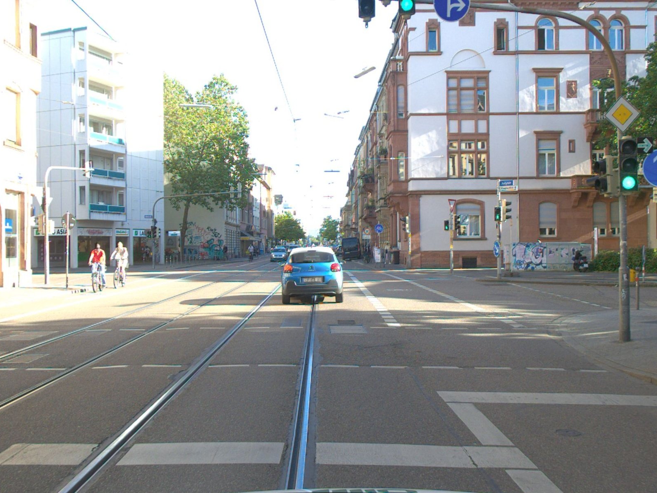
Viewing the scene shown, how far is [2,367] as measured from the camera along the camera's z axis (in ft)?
29.5

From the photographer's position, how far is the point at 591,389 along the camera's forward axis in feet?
24.6

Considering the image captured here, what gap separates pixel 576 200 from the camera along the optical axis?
4282cm

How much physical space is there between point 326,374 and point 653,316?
9378 millimetres

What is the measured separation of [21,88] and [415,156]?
2522 centimetres

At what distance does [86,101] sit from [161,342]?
153ft

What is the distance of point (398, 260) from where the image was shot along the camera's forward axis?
173 ft

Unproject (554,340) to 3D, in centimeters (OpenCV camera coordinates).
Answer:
(384, 152, 1126)

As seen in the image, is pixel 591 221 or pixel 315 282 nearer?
pixel 315 282

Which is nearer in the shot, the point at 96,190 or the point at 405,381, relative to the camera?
the point at 405,381

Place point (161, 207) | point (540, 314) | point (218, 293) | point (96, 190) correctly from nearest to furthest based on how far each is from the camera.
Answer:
point (540, 314)
point (218, 293)
point (96, 190)
point (161, 207)

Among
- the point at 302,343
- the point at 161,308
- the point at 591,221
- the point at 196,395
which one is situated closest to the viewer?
the point at 196,395

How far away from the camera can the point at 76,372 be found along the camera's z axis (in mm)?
8501

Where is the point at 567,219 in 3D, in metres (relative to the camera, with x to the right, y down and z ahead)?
(15.54, -1.68, 43.06)

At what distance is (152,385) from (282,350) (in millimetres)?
2713

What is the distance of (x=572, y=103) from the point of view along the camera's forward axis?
43435 mm

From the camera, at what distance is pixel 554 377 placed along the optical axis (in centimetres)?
813

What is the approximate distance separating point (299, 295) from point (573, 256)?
25.6 m

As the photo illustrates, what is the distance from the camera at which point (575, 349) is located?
10491mm

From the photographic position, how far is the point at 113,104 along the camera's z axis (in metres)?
55.7

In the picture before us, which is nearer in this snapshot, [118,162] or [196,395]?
[196,395]

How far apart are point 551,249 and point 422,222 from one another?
843 centimetres

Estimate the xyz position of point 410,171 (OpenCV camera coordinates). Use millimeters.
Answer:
(5463, -4754, 44163)
